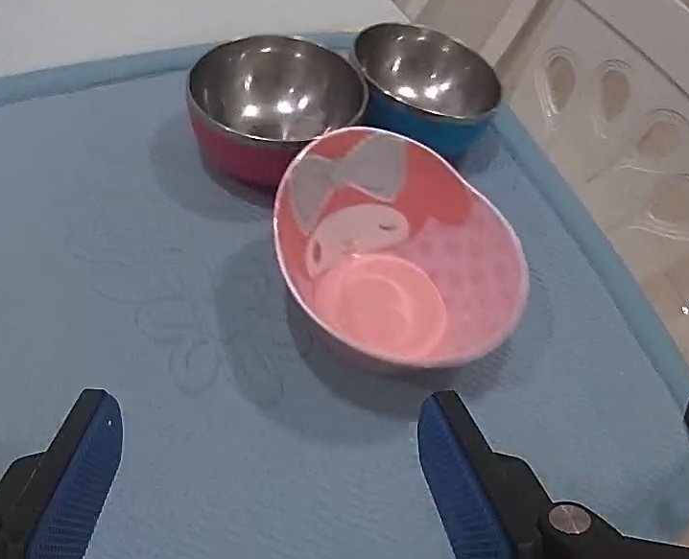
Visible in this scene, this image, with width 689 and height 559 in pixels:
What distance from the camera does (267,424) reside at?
0.297m

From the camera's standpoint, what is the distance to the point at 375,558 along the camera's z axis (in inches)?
10.56

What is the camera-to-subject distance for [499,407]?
1.083 feet

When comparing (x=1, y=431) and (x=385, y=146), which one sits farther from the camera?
(x=385, y=146)

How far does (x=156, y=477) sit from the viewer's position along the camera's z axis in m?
0.268

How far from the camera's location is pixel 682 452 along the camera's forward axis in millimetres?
335

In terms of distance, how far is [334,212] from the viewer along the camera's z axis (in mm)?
341

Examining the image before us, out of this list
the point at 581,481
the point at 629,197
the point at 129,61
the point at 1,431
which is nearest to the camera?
the point at 1,431

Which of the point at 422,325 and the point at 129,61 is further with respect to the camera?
the point at 129,61

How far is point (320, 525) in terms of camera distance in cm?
27.3

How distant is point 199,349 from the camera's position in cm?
31.2

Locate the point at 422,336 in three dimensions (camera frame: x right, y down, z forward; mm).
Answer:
(46, 33, 345)

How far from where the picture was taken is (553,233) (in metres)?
0.418

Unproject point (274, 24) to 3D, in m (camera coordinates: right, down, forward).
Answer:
(-0.062, -0.245, 0.527)

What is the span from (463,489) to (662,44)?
1.613 feet

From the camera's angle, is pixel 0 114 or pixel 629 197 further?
pixel 629 197

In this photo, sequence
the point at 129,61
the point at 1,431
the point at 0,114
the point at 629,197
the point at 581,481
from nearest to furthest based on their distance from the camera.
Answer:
1. the point at 1,431
2. the point at 581,481
3. the point at 0,114
4. the point at 129,61
5. the point at 629,197

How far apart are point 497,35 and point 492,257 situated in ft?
1.118

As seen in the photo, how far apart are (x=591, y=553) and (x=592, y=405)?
30.0 centimetres

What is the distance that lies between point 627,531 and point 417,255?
0.716 feet

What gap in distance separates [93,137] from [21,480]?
1.157 feet

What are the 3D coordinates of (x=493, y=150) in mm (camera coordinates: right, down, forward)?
(122, -102, 457)

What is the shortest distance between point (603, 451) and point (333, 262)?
20.5 cm
